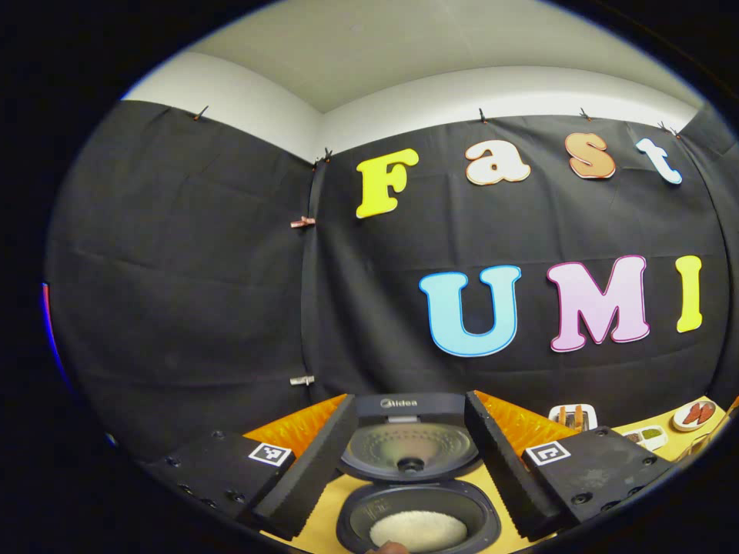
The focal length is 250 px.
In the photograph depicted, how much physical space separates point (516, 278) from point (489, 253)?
12.9 cm

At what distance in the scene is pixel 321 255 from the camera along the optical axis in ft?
3.581

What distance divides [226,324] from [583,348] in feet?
3.722

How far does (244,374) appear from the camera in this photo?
2.369 ft

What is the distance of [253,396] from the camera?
2.345 ft

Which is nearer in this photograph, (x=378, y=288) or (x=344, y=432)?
(x=344, y=432)

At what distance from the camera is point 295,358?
3.040 feet

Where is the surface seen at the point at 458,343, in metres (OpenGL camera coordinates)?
(0.273, -0.240, -0.709)

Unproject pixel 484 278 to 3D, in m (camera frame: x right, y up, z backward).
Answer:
(0.357, -0.004, -0.708)

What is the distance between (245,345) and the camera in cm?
76.3

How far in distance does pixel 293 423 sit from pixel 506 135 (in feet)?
3.590

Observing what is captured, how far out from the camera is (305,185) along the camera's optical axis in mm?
1183

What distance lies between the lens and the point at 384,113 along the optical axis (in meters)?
1.253

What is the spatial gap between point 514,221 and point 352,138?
3.764ft

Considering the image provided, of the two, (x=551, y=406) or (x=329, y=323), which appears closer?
(x=551, y=406)

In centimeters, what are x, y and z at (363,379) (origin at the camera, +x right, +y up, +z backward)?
(-3.5, -43.7, -85.6)

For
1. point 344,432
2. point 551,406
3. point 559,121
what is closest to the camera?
point 344,432

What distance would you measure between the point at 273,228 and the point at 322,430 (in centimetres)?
101.9

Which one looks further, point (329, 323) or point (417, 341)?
point (329, 323)

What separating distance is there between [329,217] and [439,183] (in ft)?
1.731

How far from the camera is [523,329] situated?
0.607m

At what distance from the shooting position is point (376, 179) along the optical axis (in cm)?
100.7

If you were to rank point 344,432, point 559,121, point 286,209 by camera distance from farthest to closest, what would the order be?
point 286,209
point 559,121
point 344,432
